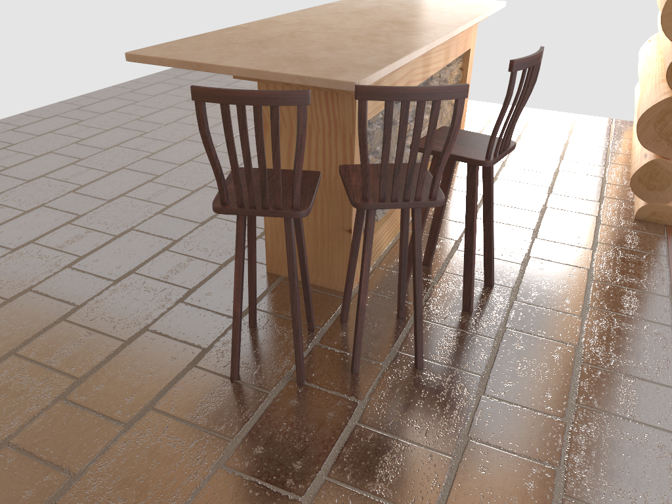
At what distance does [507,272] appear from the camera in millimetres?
3492

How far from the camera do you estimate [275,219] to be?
324 centimetres

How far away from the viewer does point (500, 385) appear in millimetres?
2632

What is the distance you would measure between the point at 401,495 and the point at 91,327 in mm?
1769

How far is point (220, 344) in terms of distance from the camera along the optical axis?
2.85m

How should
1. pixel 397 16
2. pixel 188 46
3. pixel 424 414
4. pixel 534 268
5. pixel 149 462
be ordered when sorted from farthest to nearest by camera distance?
1. pixel 397 16
2. pixel 534 268
3. pixel 188 46
4. pixel 424 414
5. pixel 149 462

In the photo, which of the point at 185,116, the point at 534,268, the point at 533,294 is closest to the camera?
the point at 533,294

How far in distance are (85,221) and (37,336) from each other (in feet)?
4.21

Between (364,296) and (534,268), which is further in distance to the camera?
(534,268)

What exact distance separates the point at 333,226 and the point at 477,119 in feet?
12.1

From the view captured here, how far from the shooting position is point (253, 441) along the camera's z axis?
7.61ft

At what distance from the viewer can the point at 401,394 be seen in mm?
2573

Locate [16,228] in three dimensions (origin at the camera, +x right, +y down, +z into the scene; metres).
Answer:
(-2.12, -0.15, 3.86)

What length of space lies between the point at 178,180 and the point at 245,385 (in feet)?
8.15

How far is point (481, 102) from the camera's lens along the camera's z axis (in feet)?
22.3

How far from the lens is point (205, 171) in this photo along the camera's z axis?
4.79 metres

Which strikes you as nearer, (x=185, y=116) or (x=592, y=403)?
(x=592, y=403)

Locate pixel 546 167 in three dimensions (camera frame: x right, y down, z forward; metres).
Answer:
(1.82, -0.73, 5.02)

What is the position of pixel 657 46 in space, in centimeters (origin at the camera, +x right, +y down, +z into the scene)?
(296, -189, 534)

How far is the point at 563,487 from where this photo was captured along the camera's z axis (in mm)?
2158

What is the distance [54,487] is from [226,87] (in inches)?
230

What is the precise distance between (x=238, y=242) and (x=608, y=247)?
8.49 feet
